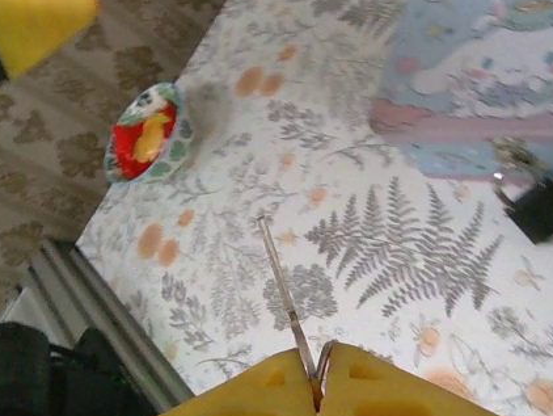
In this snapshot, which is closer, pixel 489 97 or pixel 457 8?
pixel 489 97

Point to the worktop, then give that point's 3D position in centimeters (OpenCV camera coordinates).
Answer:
[410, 263], at (9.3, 3.8, 35.0)

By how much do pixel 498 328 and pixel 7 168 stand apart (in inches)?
24.03

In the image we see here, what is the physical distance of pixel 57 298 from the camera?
64.4 centimetres

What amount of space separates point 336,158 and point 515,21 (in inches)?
7.40

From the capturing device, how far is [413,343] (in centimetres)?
32.8

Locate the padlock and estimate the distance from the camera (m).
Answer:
(537,206), 0.282 m

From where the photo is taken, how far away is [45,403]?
1.303ft

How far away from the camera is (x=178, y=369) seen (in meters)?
0.458

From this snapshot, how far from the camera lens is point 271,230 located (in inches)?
17.74

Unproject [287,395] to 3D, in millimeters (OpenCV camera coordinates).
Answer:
(2, 27, 75)

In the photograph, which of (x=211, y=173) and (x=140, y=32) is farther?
(x=140, y=32)

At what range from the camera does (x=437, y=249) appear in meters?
0.342

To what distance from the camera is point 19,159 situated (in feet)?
2.196

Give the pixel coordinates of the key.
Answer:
(286,291)

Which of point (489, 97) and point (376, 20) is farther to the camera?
point (376, 20)

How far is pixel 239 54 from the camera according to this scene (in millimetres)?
598

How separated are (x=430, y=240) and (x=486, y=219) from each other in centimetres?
4.0

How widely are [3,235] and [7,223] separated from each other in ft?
0.056

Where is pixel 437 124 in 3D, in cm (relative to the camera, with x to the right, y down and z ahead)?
(9.3, -4.9, 28.9)
